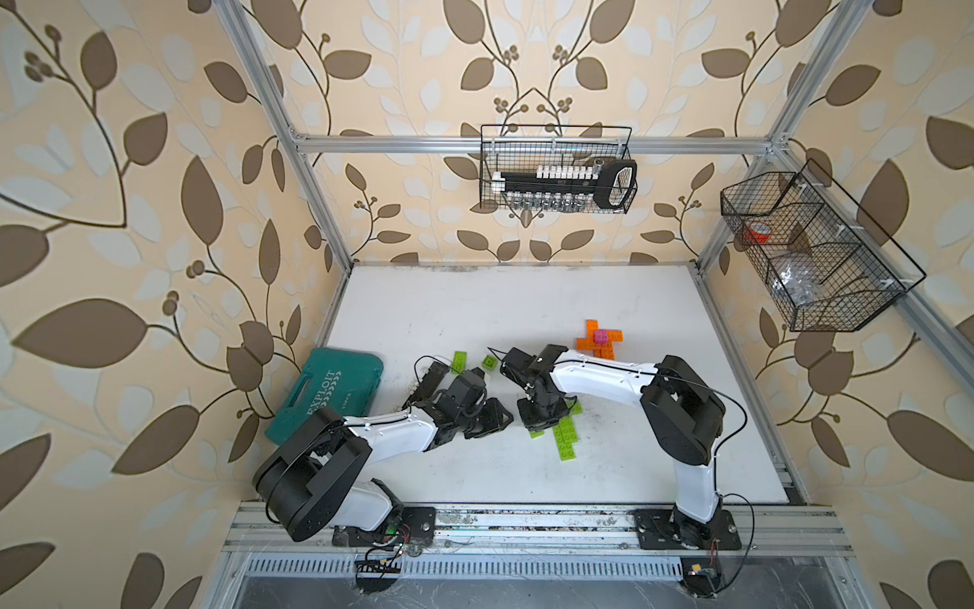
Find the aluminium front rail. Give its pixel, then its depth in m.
(280, 529), 0.764 m
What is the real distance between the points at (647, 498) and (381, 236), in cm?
101.2
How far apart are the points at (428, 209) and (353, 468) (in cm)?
80.4
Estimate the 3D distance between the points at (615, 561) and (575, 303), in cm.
64.6
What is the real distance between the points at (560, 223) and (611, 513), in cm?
77.0
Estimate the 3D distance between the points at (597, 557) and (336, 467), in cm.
56.1
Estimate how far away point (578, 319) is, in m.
1.089
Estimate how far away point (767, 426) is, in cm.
93.6
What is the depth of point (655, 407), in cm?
48.6
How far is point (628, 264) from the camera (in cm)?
125.9
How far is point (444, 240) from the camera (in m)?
1.193
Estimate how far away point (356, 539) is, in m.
0.738
